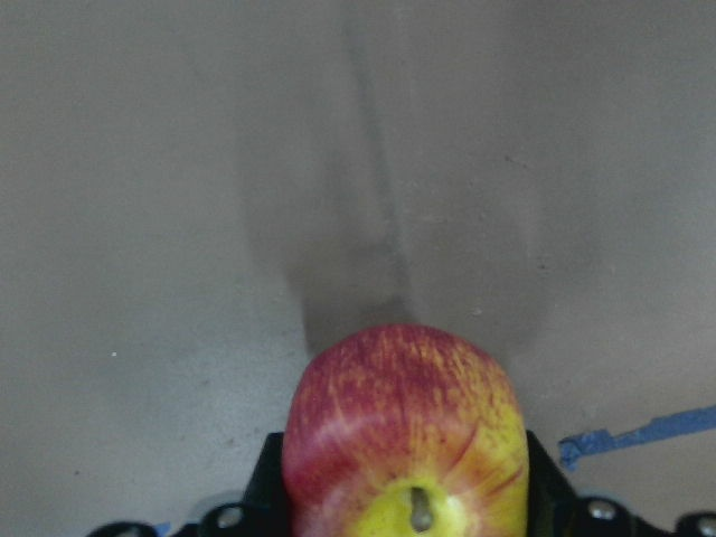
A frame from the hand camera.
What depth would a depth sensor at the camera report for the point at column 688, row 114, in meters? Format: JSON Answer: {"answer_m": 0.158}
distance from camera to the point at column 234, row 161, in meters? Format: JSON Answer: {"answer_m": 0.157}
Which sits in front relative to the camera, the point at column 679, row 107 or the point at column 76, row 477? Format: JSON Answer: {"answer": "point at column 679, row 107"}
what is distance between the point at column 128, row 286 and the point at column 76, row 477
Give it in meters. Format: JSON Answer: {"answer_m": 0.078}
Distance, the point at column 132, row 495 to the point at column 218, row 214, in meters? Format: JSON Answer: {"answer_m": 0.112}
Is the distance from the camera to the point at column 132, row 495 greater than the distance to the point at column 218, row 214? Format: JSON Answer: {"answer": true}
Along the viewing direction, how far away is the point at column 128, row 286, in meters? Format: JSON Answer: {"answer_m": 0.167}
